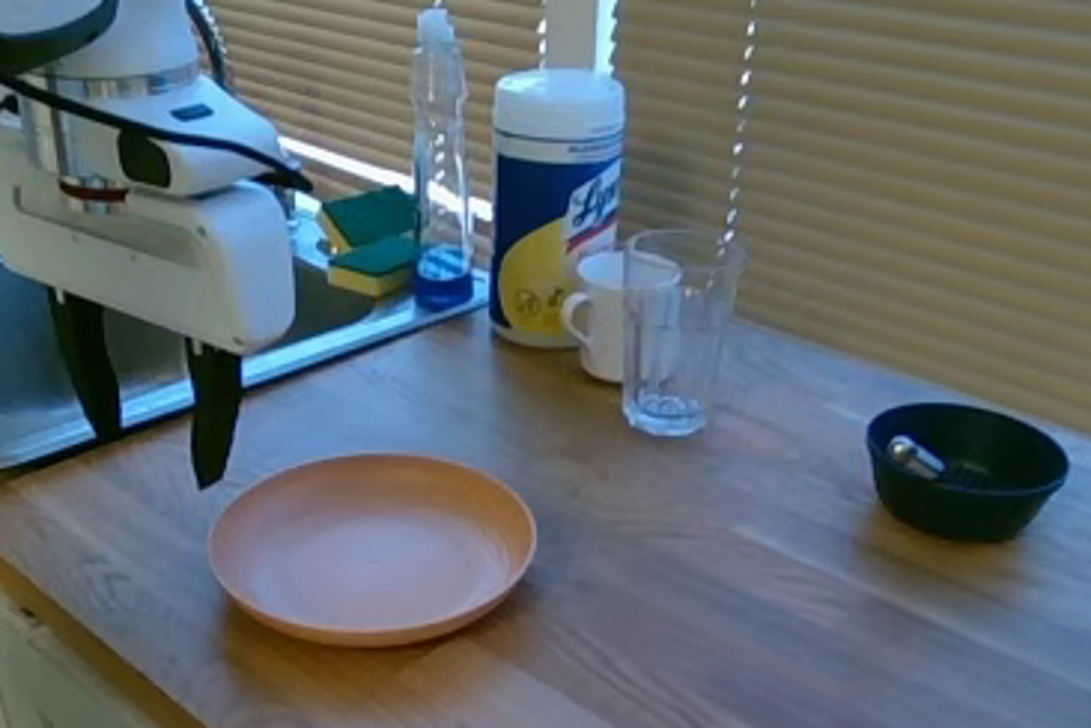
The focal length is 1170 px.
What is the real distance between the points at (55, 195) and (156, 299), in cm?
8.3
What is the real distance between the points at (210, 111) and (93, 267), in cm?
11.2
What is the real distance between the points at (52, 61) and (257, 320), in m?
0.14
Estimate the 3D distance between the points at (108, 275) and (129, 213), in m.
0.04
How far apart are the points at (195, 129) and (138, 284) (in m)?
0.09
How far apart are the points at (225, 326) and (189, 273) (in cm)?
3.1
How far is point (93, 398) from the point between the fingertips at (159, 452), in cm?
4.9
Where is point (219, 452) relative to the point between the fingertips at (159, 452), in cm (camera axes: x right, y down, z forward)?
4.1, 0.2, -3.3
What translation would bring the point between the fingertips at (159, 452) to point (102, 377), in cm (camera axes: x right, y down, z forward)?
-3.3, -4.3, -0.1
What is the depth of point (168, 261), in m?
0.57
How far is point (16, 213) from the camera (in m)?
0.63
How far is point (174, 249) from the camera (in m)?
0.57
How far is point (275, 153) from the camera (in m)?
0.56
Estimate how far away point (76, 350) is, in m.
0.67
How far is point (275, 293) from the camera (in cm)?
56.8
